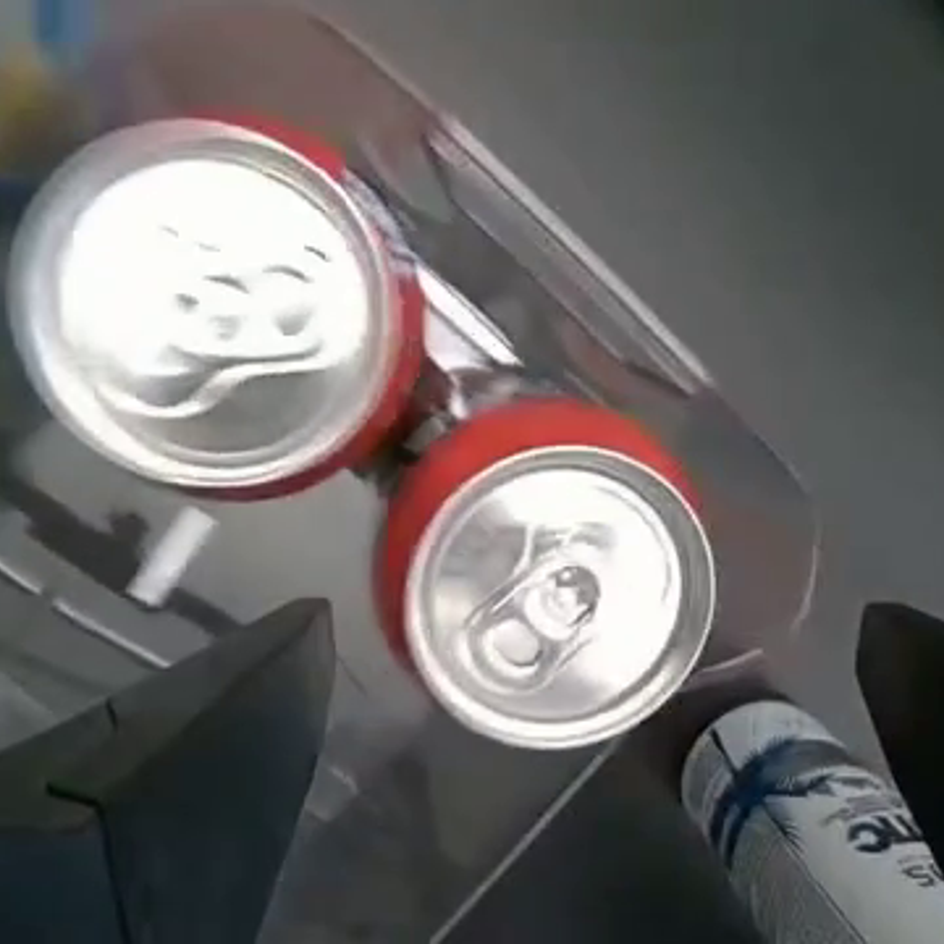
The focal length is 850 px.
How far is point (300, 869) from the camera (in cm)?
28.5
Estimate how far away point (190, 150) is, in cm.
12.6
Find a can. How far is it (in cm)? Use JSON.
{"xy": [218, 305], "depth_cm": 13.0}
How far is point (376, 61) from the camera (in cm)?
24.5
